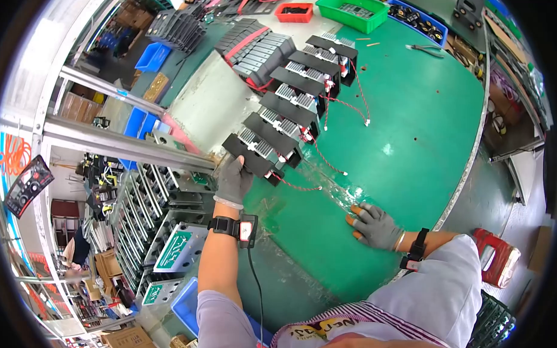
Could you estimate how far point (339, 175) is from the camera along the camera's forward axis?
0.457 m

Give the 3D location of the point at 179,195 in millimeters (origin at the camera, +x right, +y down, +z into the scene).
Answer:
(-293, 64, 489)

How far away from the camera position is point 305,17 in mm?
511

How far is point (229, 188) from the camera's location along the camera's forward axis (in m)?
0.373

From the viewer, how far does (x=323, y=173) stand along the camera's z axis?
47.1cm

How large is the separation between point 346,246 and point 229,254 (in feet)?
0.951

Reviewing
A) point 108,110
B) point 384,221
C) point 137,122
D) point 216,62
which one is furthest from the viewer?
point 108,110

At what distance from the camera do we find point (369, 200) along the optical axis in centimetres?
42.8

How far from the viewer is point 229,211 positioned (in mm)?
374

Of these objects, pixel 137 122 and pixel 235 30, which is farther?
pixel 137 122

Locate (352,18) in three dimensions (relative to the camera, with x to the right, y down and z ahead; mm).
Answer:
(256, -532, 427)

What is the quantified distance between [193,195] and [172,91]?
1.794 ft

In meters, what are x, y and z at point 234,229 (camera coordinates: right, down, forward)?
(-0.088, 0.113, 0.356)

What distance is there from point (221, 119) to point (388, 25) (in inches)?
28.44

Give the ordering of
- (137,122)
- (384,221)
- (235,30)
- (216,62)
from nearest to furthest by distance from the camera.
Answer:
1. (384,221)
2. (235,30)
3. (216,62)
4. (137,122)

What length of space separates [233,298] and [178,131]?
0.648 m

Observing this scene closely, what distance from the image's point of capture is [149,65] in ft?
2.483

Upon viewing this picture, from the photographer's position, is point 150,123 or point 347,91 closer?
point 347,91

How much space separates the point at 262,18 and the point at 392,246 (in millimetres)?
1002

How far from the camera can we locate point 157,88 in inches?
29.49

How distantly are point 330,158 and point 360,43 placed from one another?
0.426m

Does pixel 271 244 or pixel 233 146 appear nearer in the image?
pixel 233 146

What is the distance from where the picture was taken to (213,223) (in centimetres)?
35.2
